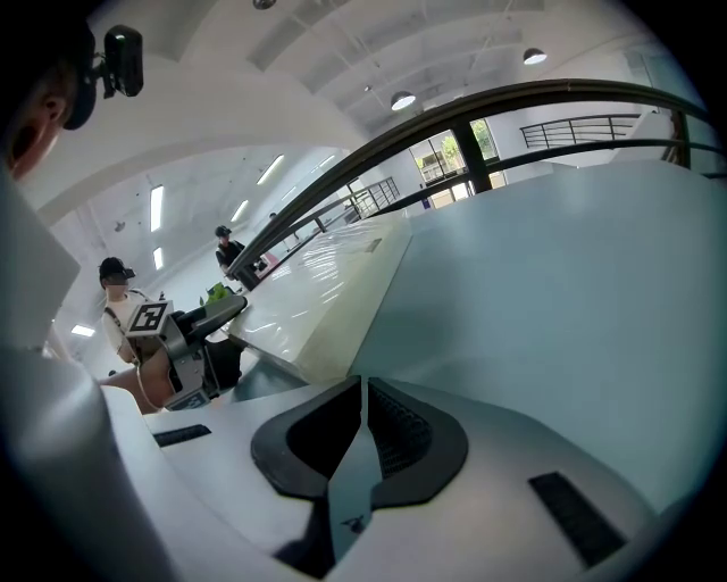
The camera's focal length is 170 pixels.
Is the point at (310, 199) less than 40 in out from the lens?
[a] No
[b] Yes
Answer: [b] Yes
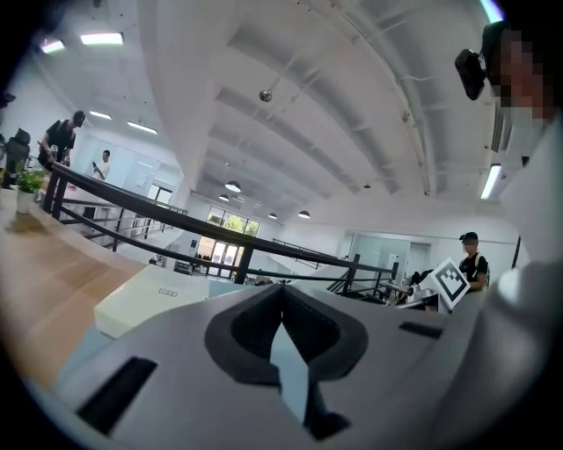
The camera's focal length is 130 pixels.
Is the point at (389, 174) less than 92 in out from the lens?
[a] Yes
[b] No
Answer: [b] No
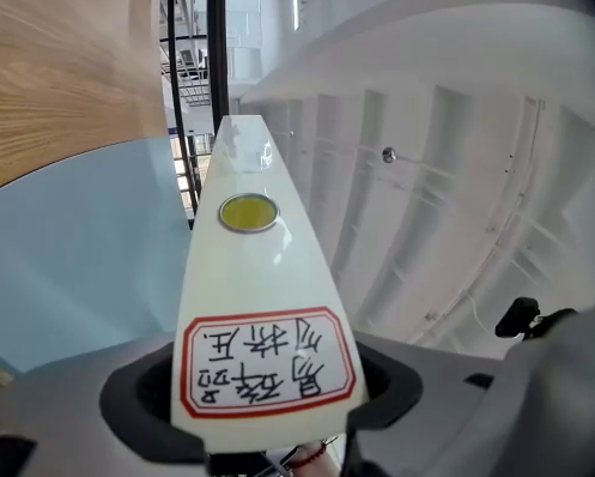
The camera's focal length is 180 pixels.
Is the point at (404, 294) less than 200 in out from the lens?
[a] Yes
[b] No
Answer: [a] Yes
